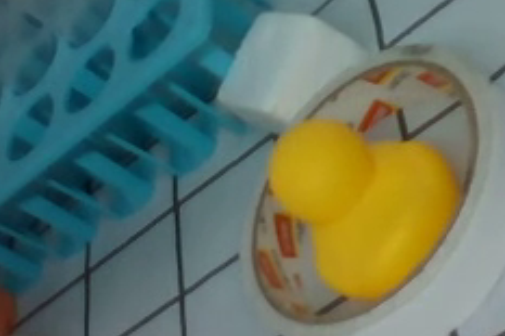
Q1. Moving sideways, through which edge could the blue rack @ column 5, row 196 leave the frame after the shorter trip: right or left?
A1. Left.

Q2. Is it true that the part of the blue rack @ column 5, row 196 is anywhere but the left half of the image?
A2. No.

